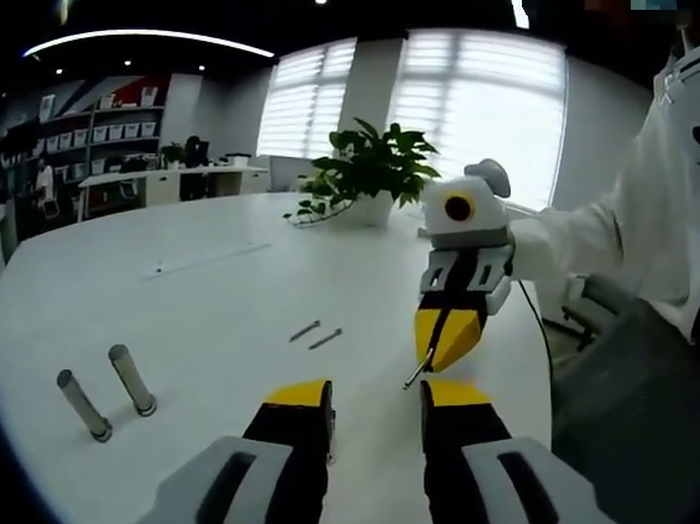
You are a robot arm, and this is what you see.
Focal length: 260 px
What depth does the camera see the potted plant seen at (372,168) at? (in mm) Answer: Roughly 787 mm
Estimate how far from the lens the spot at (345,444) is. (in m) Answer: Roughly 0.173 m
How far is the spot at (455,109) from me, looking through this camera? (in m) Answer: Roughly 2.031 m
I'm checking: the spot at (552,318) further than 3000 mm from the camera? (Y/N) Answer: N
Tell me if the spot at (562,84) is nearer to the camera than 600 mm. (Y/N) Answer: N
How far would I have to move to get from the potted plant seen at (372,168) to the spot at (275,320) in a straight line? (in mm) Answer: Roughly 619 mm
